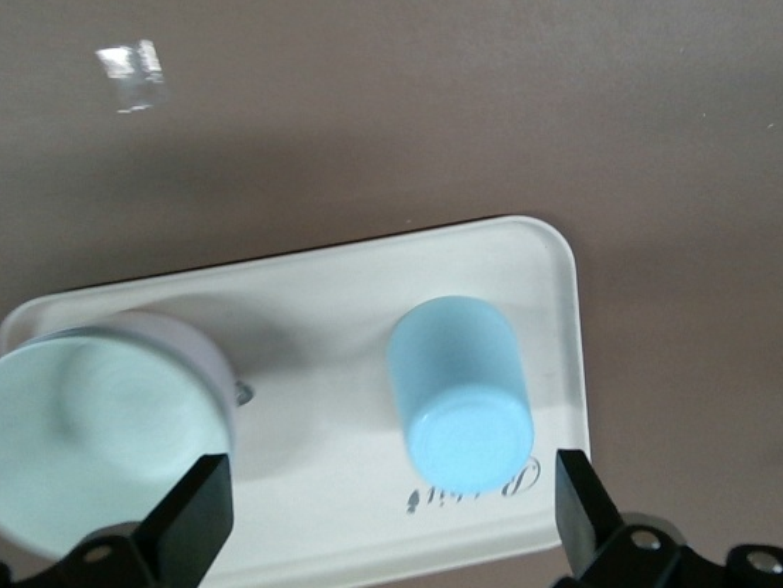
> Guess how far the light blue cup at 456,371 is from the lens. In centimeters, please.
23.8 cm.
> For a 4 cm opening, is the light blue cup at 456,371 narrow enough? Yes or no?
No.
